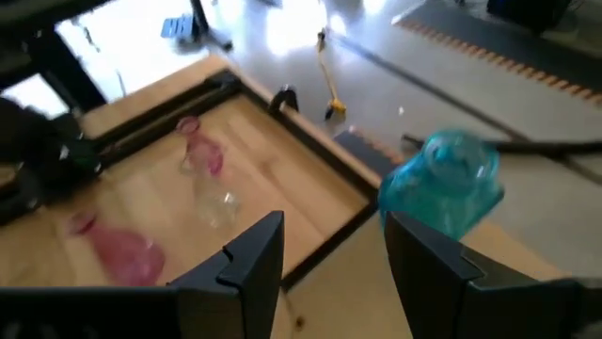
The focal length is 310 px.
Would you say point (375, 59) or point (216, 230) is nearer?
point (216, 230)

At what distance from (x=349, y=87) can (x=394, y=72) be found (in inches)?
13.69

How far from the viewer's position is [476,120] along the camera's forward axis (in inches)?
69.23

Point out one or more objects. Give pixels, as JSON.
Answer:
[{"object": "blue vase", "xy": [451, 184]}]

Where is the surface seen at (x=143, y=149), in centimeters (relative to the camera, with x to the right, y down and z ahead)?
(-32.1, -4.1, 59.3)

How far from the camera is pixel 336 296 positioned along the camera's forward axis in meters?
0.27

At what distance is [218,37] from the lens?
2.44 metres

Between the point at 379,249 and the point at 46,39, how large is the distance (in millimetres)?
910

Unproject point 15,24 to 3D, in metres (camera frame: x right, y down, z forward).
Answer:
(-0.641, -0.318, 0.666)

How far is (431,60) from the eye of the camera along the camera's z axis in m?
2.14

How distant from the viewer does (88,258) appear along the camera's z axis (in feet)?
1.52

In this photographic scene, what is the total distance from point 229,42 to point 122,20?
1135 millimetres

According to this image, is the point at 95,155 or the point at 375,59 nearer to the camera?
the point at 95,155

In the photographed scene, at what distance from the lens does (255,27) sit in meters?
2.57

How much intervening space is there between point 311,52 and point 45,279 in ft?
7.16

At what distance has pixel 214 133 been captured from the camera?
608 mm

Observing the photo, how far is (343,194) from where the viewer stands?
1.660 ft

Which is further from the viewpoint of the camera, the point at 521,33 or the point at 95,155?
the point at 521,33
